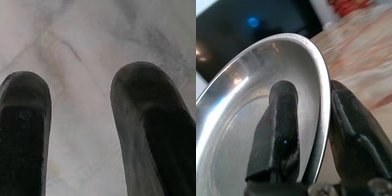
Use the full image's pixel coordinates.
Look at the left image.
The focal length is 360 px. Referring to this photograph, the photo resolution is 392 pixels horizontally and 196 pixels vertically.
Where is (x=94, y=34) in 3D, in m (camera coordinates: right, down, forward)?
(-0.009, -0.131, 0.732)

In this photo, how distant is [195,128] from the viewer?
0.243ft

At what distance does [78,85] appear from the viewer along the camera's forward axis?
71.7 cm

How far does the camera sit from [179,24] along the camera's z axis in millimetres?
736

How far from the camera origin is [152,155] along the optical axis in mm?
69

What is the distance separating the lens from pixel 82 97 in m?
0.713

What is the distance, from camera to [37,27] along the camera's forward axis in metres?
0.736

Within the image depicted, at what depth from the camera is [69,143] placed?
69.8cm

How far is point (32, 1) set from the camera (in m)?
0.746

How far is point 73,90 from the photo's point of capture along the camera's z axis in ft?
2.345

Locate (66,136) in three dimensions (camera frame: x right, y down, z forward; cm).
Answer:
(-6.4, 7.6, 70.1)

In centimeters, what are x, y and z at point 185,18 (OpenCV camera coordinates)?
(17.7, -16.4, 73.8)
